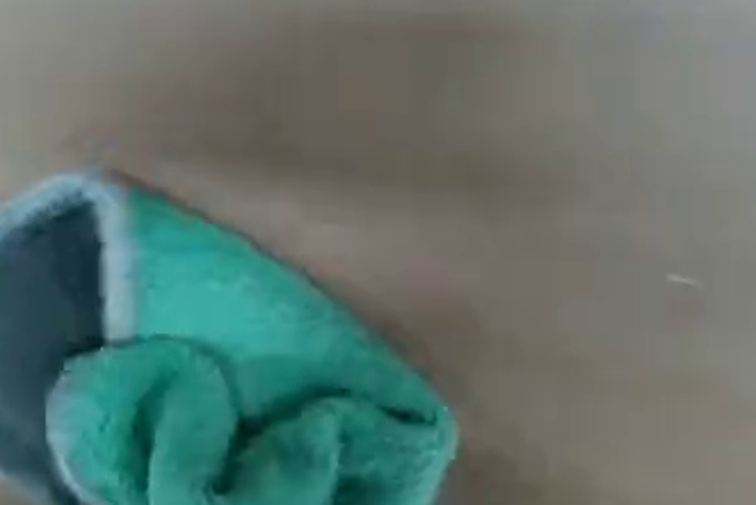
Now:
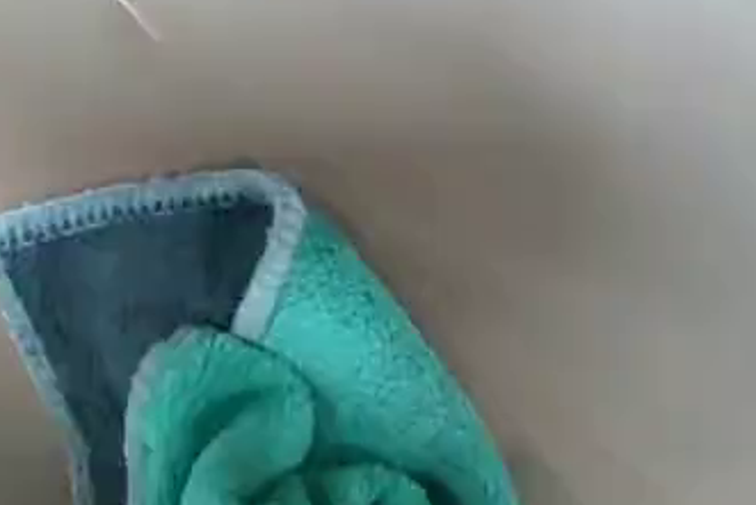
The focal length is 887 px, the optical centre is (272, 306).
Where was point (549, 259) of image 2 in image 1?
out of view
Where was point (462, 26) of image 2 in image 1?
out of view
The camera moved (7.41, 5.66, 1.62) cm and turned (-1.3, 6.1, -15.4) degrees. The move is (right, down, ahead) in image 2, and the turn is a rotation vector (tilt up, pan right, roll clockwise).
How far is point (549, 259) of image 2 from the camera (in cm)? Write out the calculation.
Same point in image 1: out of view, so can't triangulate
Depth by eye ≈ 14.6 cm
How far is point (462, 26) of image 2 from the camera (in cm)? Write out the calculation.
Same point in image 1: out of view, so can't triangulate
Depth by eye ≈ 13.4 cm
